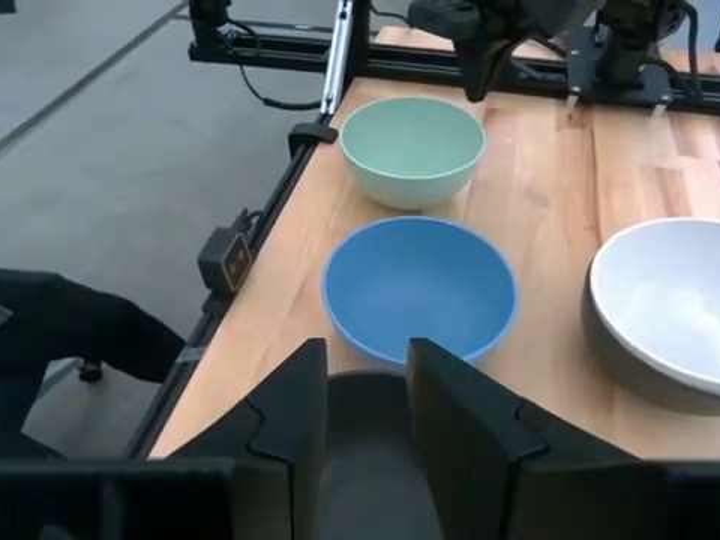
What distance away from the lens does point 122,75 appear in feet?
7.78

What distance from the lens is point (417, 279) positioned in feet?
1.48

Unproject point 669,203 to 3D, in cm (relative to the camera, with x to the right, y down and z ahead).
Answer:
(34.0, -7.3, 55.5)

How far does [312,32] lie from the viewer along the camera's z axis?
2.650 ft

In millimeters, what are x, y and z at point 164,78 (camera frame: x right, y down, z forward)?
(-975, -952, 2356)

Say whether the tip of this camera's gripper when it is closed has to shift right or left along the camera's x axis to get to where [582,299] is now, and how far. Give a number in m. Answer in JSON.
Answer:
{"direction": "right", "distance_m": 0.167}

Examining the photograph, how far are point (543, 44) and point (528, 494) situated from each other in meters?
0.84

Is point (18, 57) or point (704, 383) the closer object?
point (704, 383)

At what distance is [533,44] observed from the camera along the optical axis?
78.6cm

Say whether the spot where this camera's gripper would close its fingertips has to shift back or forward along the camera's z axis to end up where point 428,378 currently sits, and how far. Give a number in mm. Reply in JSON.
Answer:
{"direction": "back", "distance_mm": 18}

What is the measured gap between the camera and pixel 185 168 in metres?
1.88

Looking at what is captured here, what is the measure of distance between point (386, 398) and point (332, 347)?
114 mm

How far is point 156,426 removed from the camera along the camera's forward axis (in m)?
0.38

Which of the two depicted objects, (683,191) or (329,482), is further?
(683,191)

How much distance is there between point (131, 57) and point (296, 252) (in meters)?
2.57

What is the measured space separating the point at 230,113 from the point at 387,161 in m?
1.78

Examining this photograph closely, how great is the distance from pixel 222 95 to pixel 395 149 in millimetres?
1931

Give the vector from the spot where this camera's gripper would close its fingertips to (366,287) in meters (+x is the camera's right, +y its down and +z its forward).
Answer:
(0.002, -0.004, 0.328)

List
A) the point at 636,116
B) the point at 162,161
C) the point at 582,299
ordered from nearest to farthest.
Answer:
the point at 582,299, the point at 636,116, the point at 162,161

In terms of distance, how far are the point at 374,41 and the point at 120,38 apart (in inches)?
97.47

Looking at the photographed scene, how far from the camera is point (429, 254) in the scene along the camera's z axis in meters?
0.45

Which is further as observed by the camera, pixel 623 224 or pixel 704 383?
pixel 623 224

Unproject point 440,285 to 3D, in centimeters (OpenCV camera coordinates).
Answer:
(7.2, 1.4, 44.8)

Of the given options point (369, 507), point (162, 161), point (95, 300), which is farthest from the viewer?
point (162, 161)

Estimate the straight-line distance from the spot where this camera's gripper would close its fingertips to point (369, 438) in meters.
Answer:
0.23

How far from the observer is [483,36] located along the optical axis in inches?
15.53

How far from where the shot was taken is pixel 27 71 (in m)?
2.43
